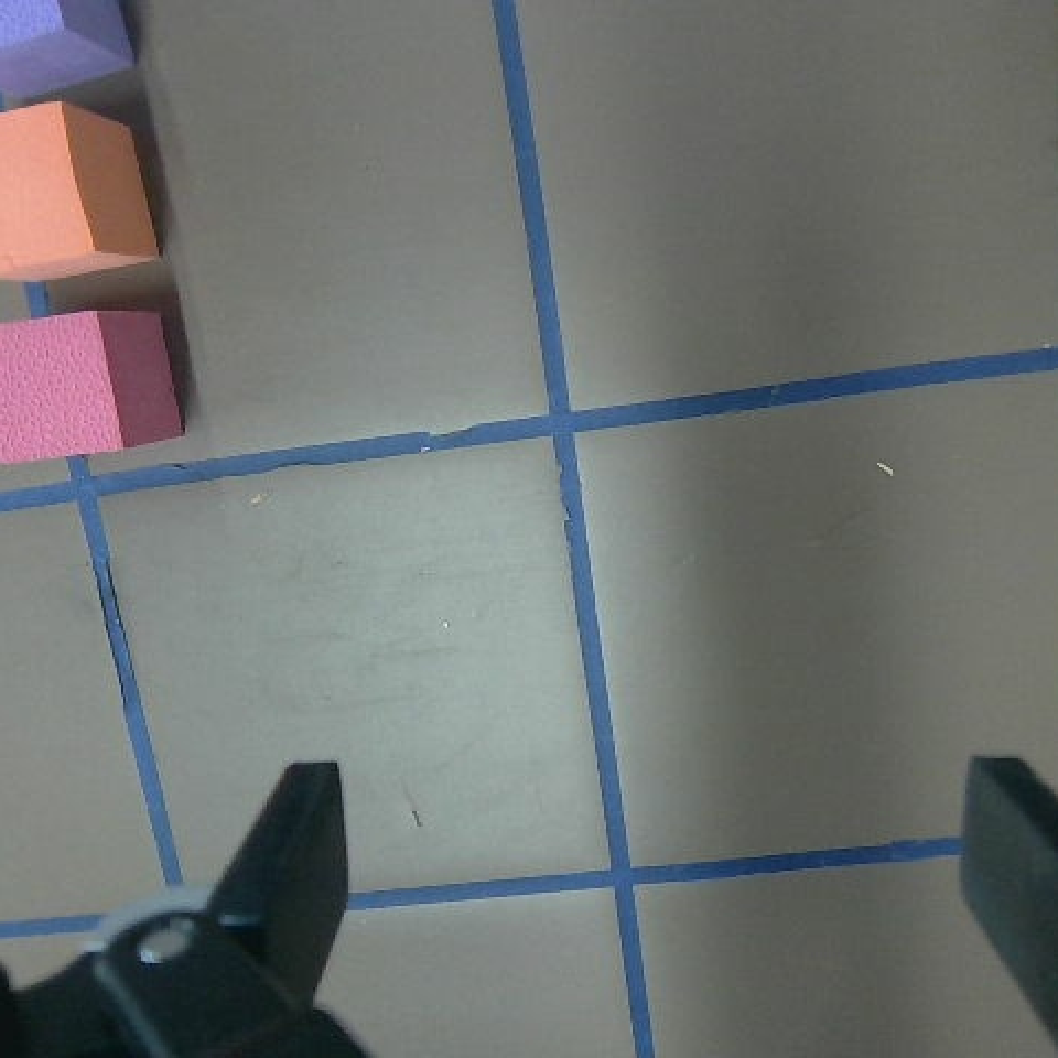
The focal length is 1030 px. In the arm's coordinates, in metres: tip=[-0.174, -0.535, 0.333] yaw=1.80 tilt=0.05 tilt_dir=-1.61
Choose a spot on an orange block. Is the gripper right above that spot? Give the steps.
Orange block: at (42, 186)
Where the gripper would land: (653, 471)
Offset right in the picture ≈ -0.248 m
Offset up in the picture ≈ 0.129 m
Picture right, in the arm's axes = (cos(yaw), sin(yaw)) = (cos(1.80), sin(1.80)) = (-0.227, 0.974)
Picture up, in the arm's axes = (-sin(yaw), cos(yaw)) = (-0.974, -0.227)
Move = offset right × picture right + offset up × picture up = -0.248 × (-0.227, 0.974) + 0.129 × (-0.974, -0.227) = (-0.069, -0.271) m
Target = tip + move = (-0.174, -0.535) + (-0.069, -0.271) = (-0.243, -0.806) m
Distance to move = √((-0.069)² + (-0.271)²) = 0.280 m
Lined up (within 0.02 m)? 0.280 ≥ 0.02, so no
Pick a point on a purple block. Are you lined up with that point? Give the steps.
Purple block: at (9, 45)
Where the gripper would land: (653, 471)
Offset right in the picture ≈ -0.253 m
Offset up in the picture ≈ 0.182 m
Picture right, in the arm's axes = (cos(yaw), sin(yaw)) = (cos(1.80), sin(1.80)) = (-0.227, 0.974)
Picture up, in the arm's axes = (-sin(yaw), cos(yaw)) = (-0.974, -0.227)
Move = offset right × picture right + offset up × picture up = -0.253 × (-0.227, 0.974) + 0.182 × (-0.974, -0.227) = (-0.120, -0.288) m
Target = tip + move = (-0.174, -0.535) + (-0.120, -0.288) = (-0.294, -0.823) m
Distance to move = √((-0.120)² + (-0.288)²) = 0.312 m
Lined up (within 0.02 m)? 0.312 ≥ 0.02, so no
